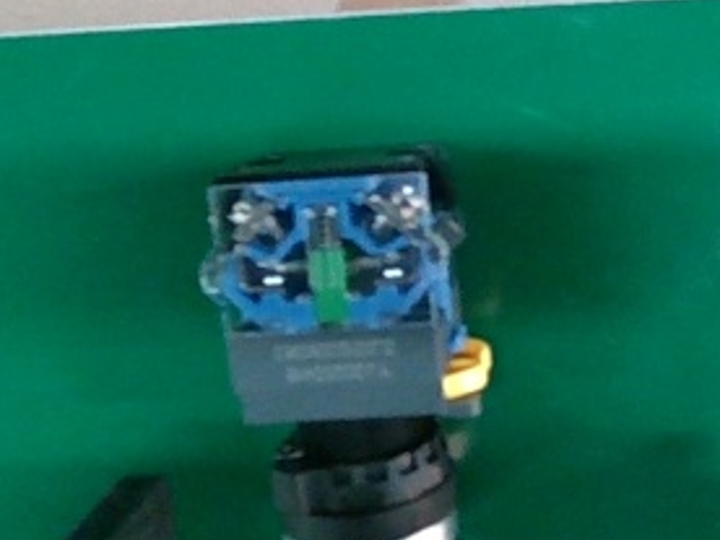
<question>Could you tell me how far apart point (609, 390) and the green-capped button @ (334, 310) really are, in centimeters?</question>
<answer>Straight line: 5.5 centimeters.</answer>
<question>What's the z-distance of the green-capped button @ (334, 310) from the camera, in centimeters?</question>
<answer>It's roughly 15.5 centimeters from the lens.</answer>
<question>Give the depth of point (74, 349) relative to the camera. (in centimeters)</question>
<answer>Around 19.2 centimeters.</answer>
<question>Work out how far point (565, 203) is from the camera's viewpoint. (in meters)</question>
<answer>I'd say 0.171 meters.</answer>
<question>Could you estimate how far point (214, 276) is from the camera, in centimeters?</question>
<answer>Point (214, 276) sits about 16.0 centimeters away.</answer>
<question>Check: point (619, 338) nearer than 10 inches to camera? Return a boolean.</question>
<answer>true</answer>
